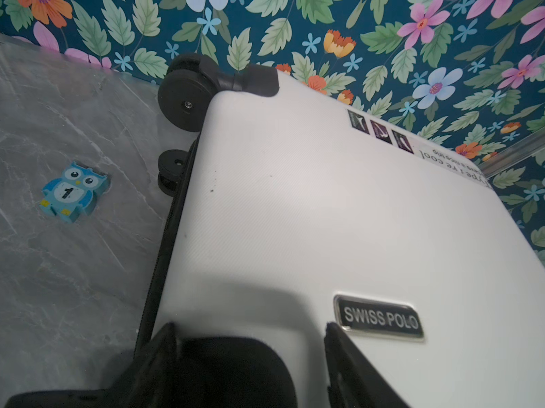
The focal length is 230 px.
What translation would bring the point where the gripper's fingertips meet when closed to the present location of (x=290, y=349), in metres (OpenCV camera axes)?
(0.015, 0.005, 0.002)

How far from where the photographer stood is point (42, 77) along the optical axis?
0.343 meters

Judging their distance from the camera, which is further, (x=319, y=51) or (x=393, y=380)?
(x=319, y=51)

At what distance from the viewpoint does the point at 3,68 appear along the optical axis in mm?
324

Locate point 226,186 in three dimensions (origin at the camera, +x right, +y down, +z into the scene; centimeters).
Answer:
(-2.6, -0.9, 12.2)

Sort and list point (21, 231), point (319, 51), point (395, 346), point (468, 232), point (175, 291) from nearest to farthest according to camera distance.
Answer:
point (175, 291), point (395, 346), point (468, 232), point (21, 231), point (319, 51)

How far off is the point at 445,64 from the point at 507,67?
12.3 cm

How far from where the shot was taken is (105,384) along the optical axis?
0.699 feet

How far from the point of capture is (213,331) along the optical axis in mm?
88

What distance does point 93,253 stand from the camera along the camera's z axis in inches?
10.24

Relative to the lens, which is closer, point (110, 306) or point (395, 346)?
point (395, 346)

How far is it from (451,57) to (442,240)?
1.534 feet

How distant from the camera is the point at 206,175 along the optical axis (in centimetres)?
12.2

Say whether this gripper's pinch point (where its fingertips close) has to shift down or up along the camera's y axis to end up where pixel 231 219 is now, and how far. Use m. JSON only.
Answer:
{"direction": "up", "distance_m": 0.045}

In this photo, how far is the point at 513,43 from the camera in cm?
45.7

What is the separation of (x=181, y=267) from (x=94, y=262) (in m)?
0.239

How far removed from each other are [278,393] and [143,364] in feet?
0.157

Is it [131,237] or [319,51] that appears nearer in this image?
[131,237]

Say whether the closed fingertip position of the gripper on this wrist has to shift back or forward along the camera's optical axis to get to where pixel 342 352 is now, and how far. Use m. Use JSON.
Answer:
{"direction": "back", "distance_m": 0.018}

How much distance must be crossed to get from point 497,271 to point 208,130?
236 millimetres

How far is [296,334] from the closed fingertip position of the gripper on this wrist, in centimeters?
1.9

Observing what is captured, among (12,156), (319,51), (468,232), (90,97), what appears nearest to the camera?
(468,232)

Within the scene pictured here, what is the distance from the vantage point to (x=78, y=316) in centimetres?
22.8

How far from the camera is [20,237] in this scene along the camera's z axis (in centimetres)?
23.7

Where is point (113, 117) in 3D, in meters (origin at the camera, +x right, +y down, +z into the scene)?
(-0.264, -0.134, 0.361)

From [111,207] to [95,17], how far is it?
1.070 feet

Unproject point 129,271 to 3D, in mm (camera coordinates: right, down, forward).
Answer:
(-176, 78, 267)
